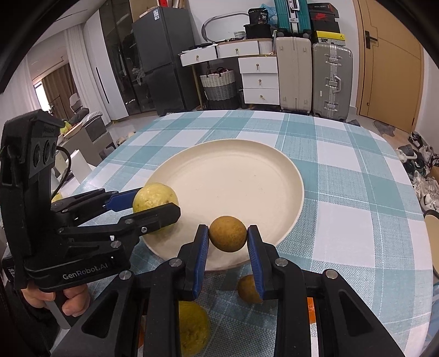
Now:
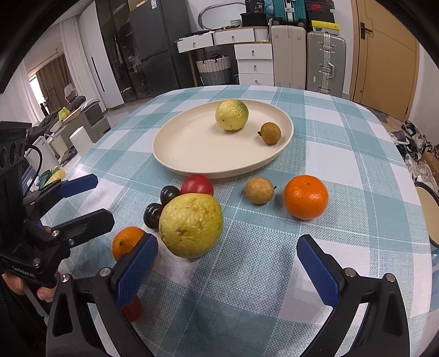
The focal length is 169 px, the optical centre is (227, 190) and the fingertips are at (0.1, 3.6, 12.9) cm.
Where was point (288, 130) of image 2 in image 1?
[298, 191]
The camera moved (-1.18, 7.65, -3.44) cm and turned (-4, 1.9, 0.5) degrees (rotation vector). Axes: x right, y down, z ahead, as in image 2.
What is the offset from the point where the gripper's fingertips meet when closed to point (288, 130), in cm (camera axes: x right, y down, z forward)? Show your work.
Match in image 1: (298, 191)
Lens distortion: too large to triangulate
Estimated depth: about 21.8 cm
Right of the camera: about 8.7 cm
Down from the camera: about -8.5 cm
Offset = (right, down, depth) - fingertips = (8.7, -8.5, 21.8) - (0.1, 3.6, 12.9) = (8.6, -12.1, 8.9) cm
Is that point where the fingertips would close? no
